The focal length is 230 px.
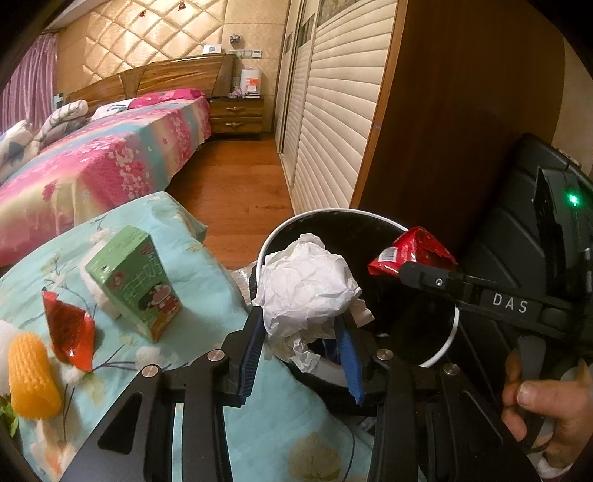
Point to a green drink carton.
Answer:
(135, 281)

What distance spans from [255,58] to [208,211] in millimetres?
1643

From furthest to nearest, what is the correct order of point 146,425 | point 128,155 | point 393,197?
point 128,155 > point 393,197 > point 146,425

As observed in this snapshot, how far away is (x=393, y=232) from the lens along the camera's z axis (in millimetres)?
244

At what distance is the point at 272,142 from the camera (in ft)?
6.149

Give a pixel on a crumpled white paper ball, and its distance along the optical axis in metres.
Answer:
(307,287), 0.100 metres

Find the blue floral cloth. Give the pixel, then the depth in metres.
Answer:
(207, 266), 0.218 metres

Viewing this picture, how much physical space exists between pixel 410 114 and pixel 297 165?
855 mm

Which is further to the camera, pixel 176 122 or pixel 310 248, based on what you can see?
pixel 176 122

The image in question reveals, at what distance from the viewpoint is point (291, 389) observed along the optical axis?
14.7 centimetres

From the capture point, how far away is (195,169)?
136.2cm

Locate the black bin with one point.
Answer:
(269, 243)

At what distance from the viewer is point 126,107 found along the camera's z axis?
1184mm

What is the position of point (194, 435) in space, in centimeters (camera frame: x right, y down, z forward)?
(-2.5, 4.5, 4.0)

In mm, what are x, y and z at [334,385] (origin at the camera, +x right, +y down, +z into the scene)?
(26, 90, 141)

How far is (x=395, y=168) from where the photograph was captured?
32.9 centimetres

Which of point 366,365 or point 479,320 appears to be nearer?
point 366,365

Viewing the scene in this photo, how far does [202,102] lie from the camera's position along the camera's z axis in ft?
4.685

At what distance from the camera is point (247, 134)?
1.803 m

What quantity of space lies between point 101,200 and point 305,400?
0.654 meters

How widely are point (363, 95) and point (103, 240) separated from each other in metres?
0.512
